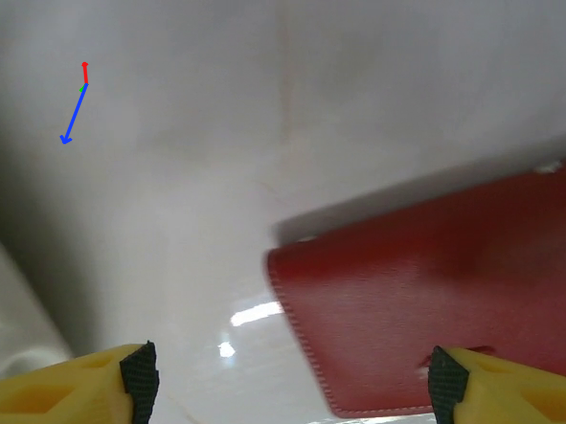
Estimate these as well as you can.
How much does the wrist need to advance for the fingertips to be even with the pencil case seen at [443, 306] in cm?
2.4 centimetres
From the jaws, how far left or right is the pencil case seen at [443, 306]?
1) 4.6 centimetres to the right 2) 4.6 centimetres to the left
1)
